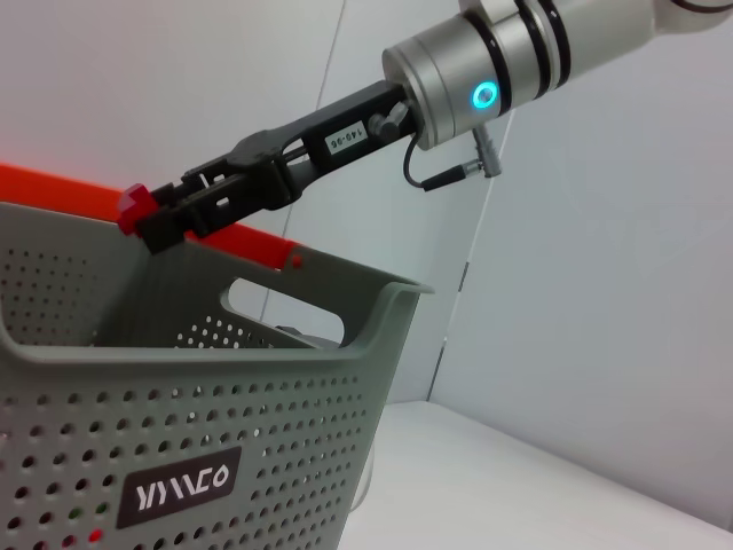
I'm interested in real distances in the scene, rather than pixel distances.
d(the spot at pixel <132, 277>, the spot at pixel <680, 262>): 64 cm
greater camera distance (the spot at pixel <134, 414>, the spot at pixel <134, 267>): The spot at pixel <134, 267>
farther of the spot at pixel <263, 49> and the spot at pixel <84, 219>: The spot at pixel <263, 49>
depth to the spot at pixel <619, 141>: 89 cm
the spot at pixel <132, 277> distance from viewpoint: 52 cm
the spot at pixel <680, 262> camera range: 85 cm
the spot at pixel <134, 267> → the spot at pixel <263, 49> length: 21 cm
